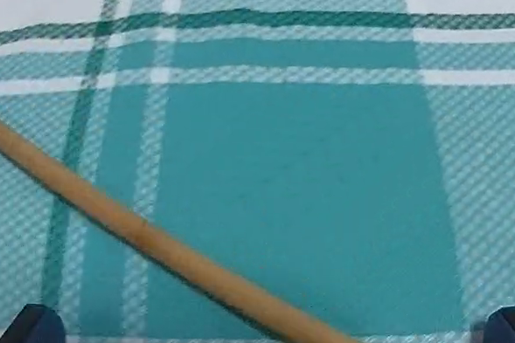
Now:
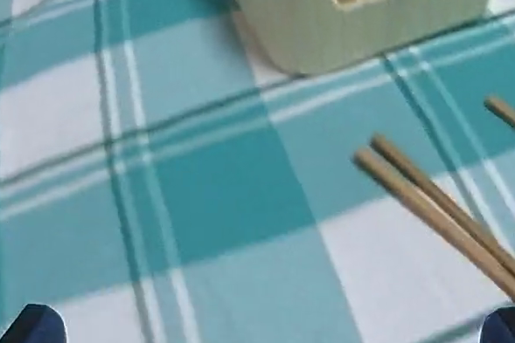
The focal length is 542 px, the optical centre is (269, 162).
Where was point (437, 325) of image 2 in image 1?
[502, 8]
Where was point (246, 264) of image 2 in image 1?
out of view
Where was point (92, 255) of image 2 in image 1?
out of view
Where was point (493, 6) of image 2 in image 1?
out of view
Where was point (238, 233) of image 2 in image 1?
out of view
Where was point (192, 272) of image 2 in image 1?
out of view
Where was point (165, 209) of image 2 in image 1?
out of view
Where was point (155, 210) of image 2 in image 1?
out of view
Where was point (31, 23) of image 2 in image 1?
out of view
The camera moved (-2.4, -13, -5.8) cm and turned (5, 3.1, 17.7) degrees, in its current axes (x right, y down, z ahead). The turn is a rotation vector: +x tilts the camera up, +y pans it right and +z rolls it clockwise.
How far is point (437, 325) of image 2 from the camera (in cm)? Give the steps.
In image 1: (502, 8)
Lens distortion: too large to triangulate
Estimated depth ≈ 22.7 cm
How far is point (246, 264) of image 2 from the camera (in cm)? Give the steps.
In image 1: out of view, so can't triangulate
Estimated depth ≈ 25.9 cm
